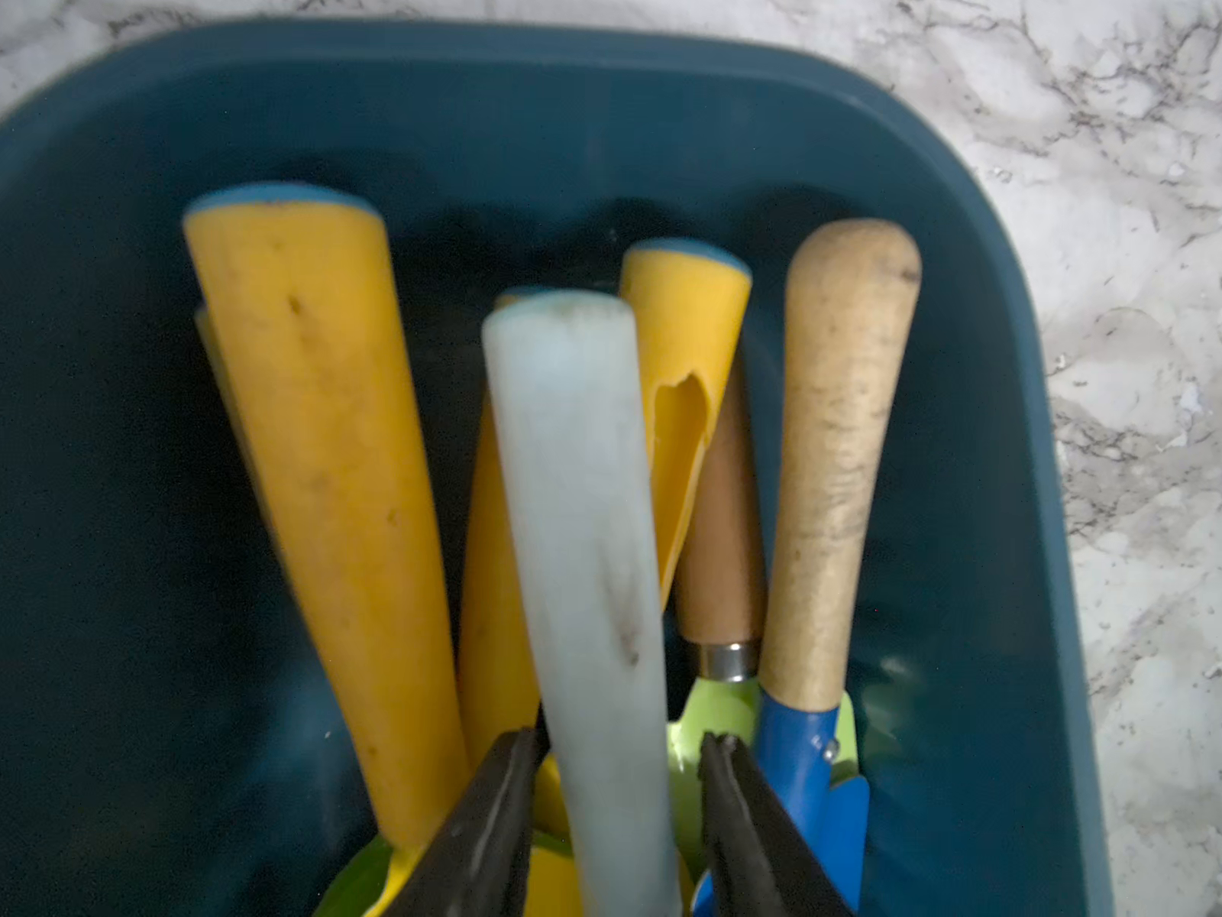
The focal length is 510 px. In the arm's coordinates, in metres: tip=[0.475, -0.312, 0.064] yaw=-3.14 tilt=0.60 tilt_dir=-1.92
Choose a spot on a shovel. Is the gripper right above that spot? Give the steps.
Shovel: pixel (560, 338)
Going straight down, the gripper lands at: (615, 758)
Offset right in the image ~ -0.015 m
Offset up in the image ~ 0.064 m
Image right, in the arm's axes = (cos(yaw), sin(yaw)) = (cos(-3.14), sin(-3.14)) = (-1.000, -0.002)
Image up, in the arm's axes = (-sin(yaw), cos(yaw)) = (0.002, -1.000)
Move = offset right * image right + offset up * image up = -0.015 * (-1.000, -0.002) + 0.064 * (0.002, -1.000) = (0.015, -0.064) m
New position = tip + move = (0.475, -0.312) + (0.015, -0.064) = (0.490, -0.376) m
Length of the move = sqrt(0.015**2 + (-0.064)**2) = 0.066 m
Lined up (within 0.02 m)? 0.066 >= 0.02, so no
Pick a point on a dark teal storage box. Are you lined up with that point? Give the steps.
Dark teal storage box: pixel (123, 766)
Going straight down, the gripper lands at: (615, 758)
Offset right in the image ~ -0.078 m
Offset up in the image ~ 0.006 m
Image right, in the arm's axes = (cos(yaw), sin(yaw)) = (cos(-3.14), sin(-3.14)) = (-1.000, -0.002)
Image up, in the arm's axes = (-sin(yaw), cos(yaw)) = (0.002, -1.000)
Move = offset right * image right + offset up * image up = -0.078 * (-1.000, -0.002) + 0.006 * (0.002, -1.000) = (0.078, -0.006) m
New position = tip + move = (0.475, -0.312) + (0.078, -0.006) = (0.553, -0.318) m
Length of the move = sqrt(0.078**2 + (-0.006)**2) = 0.078 m
Lined up (within 0.02 m)? 0.078 >= 0.02, so no
